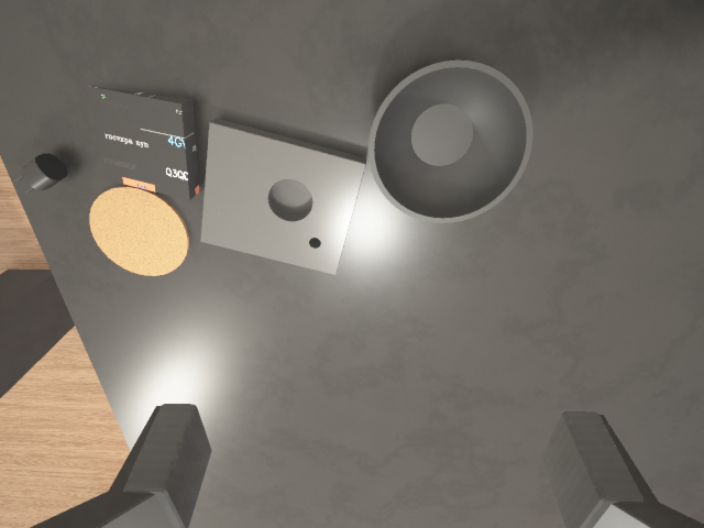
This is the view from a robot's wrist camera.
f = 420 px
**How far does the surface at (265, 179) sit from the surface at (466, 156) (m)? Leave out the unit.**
0.185

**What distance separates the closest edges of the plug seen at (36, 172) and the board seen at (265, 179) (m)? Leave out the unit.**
0.138

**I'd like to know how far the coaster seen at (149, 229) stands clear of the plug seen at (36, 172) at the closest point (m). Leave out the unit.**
0.032

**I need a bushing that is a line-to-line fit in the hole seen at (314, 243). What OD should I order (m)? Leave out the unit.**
0.012

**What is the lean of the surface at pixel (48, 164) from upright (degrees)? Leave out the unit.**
0

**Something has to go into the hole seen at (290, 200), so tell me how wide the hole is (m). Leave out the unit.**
0.043

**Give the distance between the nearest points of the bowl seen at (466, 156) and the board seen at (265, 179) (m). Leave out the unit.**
0.017

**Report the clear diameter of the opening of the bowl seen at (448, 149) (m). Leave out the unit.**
0.119

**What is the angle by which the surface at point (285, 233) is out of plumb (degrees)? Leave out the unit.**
90

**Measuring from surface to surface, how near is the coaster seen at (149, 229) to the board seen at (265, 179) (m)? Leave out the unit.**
0.020

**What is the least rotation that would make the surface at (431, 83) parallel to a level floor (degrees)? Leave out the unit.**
51

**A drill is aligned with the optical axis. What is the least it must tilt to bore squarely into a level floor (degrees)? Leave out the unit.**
30

